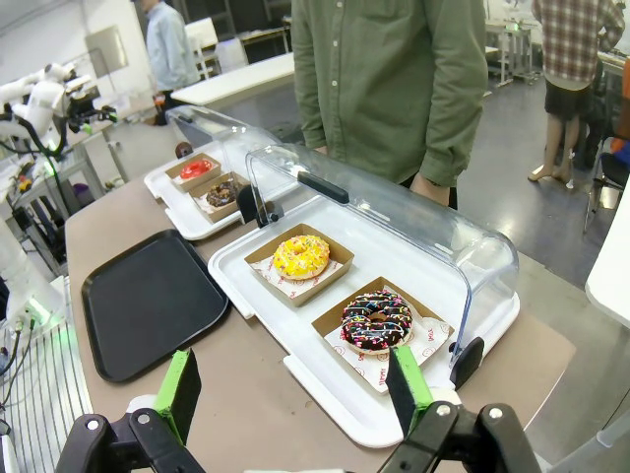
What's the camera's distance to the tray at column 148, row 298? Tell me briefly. The camera is 2.0 feet from the tray at column 148, row 298.
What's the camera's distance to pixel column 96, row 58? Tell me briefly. The camera is 12.5 feet from pixel column 96, row 58.
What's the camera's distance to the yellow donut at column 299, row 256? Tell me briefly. The camera is 1.9 feet from the yellow donut at column 299, row 256.
